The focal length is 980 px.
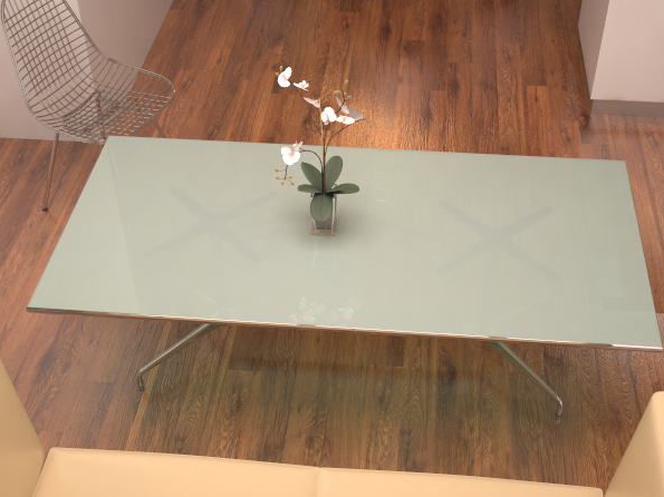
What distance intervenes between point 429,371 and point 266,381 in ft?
1.90

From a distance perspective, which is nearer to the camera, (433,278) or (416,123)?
(433,278)

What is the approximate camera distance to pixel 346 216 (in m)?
3.27

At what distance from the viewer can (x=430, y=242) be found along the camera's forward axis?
3.16m

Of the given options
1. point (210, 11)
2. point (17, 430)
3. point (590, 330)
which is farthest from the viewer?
point (210, 11)

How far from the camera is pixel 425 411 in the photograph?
3.34 metres

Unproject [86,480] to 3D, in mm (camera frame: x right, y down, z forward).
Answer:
(-661, 626, 2614)

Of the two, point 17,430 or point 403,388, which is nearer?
point 17,430

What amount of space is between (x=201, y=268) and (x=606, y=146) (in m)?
2.31

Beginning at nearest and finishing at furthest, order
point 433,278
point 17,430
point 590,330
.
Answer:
point 17,430
point 590,330
point 433,278

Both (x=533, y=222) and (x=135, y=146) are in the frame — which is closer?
(x=533, y=222)

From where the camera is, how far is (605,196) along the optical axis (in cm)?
334

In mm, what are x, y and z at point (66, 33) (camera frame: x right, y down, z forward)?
(-1137, -916, 4298)

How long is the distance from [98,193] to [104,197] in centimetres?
4

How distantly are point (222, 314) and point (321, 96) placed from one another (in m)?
2.26

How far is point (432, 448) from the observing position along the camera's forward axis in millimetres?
3217

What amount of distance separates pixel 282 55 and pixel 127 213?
2202 mm

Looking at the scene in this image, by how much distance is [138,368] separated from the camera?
138 inches

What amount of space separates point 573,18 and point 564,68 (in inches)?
22.3

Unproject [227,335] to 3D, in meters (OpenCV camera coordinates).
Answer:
(-0.39, 0.33, 3.64)

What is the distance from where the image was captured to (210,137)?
4.66m

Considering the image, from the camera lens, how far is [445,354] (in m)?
3.55

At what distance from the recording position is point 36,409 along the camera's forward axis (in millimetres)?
3366
